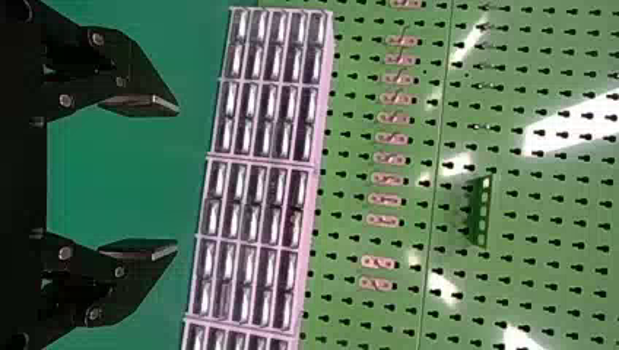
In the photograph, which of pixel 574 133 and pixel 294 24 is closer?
pixel 294 24

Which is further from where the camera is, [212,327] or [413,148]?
[413,148]

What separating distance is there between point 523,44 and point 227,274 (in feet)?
2.806

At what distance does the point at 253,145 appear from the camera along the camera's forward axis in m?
0.640

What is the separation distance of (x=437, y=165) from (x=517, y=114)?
0.221m

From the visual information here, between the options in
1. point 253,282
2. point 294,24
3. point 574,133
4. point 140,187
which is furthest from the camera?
point 574,133

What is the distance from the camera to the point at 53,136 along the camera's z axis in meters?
0.312

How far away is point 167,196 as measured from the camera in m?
0.525

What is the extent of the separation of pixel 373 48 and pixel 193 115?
18.69 inches

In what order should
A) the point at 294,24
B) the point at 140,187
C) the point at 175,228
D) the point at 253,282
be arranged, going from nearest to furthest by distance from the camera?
1. the point at 140,187
2. the point at 175,228
3. the point at 253,282
4. the point at 294,24

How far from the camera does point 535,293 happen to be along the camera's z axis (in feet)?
2.277

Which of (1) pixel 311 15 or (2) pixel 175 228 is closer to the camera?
(2) pixel 175 228

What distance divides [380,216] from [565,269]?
16.50 inches

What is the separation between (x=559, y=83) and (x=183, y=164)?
33.45 inches

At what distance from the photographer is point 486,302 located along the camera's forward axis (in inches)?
27.71

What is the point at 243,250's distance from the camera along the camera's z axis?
24.72 inches

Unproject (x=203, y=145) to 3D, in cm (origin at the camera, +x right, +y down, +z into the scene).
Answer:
(-21.5, -6.6, 63.2)

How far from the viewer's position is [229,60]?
65.9 centimetres

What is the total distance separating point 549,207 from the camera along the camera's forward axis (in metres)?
0.706

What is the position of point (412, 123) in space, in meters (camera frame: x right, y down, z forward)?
(0.251, -0.136, 0.780)

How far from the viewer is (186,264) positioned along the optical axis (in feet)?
2.008

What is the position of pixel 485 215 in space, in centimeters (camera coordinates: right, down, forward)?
(37.6, 8.0, 67.6)

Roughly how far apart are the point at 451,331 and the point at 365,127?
51.2cm
